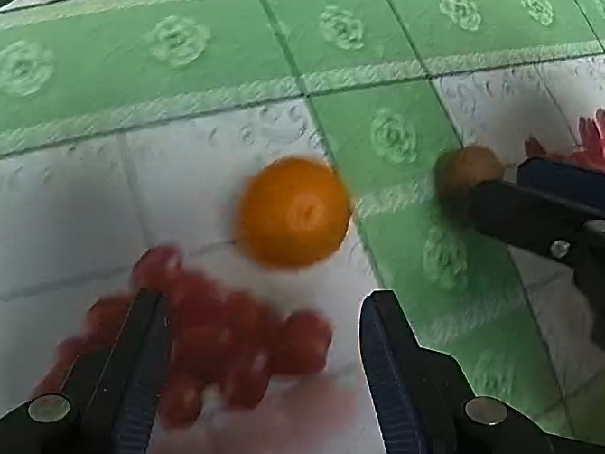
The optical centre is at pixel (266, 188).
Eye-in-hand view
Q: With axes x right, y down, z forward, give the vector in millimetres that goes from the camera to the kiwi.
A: (71, -2, 188)
